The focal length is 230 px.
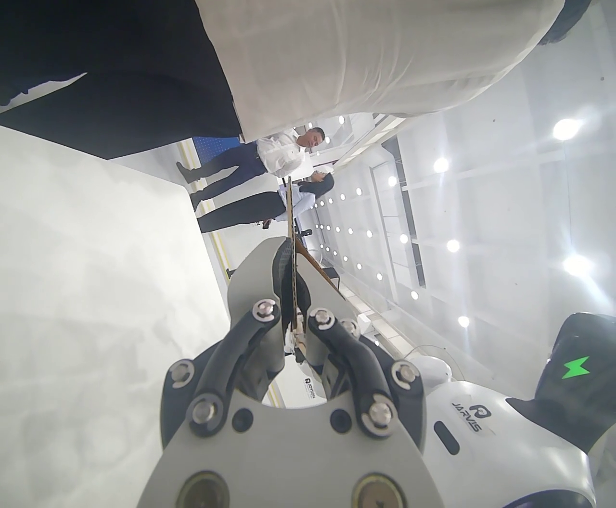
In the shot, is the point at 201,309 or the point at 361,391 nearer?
the point at 361,391

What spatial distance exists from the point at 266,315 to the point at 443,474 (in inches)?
20.54

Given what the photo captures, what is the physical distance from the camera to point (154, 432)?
0.307m

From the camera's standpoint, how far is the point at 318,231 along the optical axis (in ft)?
23.214

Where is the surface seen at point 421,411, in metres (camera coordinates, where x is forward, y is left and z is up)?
(0.060, -0.035, -0.041)

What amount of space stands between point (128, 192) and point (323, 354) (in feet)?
1.547

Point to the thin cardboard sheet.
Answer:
(291, 226)

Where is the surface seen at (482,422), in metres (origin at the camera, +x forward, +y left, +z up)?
(0.381, -0.335, -0.292)

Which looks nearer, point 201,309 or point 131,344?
point 131,344

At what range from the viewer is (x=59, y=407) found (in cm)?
18.8

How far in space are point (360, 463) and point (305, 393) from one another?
12.877 ft

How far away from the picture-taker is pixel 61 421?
0.608 ft

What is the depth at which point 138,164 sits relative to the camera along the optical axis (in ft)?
5.524

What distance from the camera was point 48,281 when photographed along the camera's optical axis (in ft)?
0.702

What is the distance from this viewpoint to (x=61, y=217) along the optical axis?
0.248 m

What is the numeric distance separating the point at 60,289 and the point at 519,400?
2.576 ft

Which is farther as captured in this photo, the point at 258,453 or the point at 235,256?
the point at 235,256

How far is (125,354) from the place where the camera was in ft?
0.970
